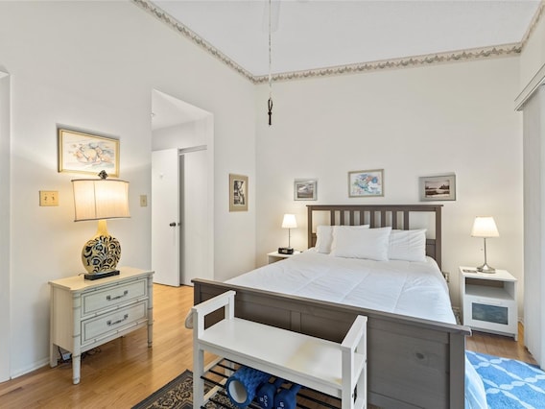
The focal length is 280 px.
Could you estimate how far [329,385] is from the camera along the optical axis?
116 centimetres

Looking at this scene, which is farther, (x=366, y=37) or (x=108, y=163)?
(x=366, y=37)

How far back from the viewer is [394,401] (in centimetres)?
137

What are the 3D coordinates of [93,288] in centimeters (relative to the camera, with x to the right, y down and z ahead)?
(-127, 60, 204)

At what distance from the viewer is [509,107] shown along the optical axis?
293 cm

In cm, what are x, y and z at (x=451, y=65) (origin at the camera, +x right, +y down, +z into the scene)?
(210, -162, 319)

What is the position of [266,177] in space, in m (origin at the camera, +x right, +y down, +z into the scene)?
(-0.09, -0.42, 4.32)

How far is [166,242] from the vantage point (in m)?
4.31

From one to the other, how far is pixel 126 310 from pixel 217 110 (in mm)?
2564

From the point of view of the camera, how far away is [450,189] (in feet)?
10.4

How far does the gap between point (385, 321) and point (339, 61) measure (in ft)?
10.9

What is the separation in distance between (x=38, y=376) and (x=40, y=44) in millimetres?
2349

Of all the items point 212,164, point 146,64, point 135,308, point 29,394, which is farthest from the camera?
point 212,164

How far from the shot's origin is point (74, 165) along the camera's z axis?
90.1 inches

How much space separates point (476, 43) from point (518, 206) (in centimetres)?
185

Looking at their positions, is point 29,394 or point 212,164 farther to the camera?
point 212,164

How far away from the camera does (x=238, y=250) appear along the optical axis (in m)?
4.09

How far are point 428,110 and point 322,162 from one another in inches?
56.3

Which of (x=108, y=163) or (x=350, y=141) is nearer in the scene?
(x=108, y=163)

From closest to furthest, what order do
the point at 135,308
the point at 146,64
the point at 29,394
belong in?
the point at 29,394
the point at 135,308
the point at 146,64

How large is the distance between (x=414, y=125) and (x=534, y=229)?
174 centimetres

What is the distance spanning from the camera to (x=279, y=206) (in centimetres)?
422

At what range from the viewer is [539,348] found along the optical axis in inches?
79.5
